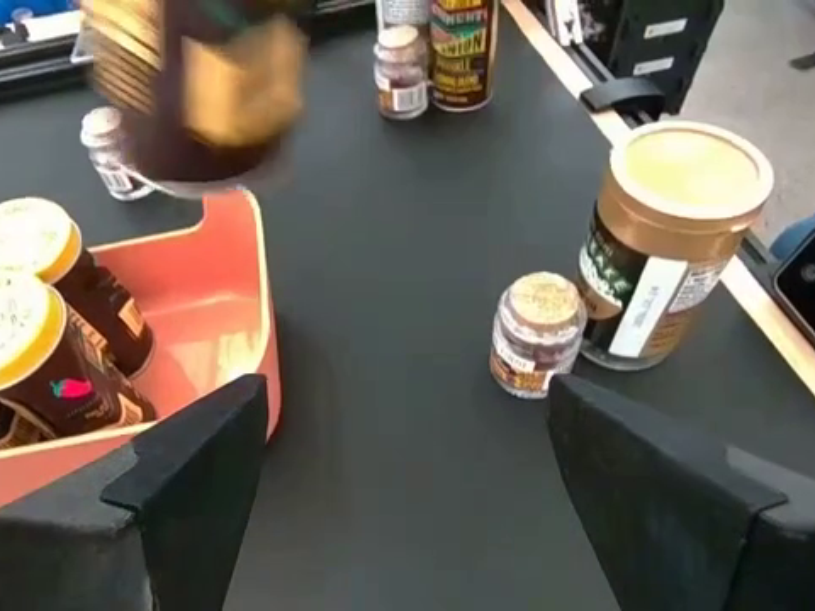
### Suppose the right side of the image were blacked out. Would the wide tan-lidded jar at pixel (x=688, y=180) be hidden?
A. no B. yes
B

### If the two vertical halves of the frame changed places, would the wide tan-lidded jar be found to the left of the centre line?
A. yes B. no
A

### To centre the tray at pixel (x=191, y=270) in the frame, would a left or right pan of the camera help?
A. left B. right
A

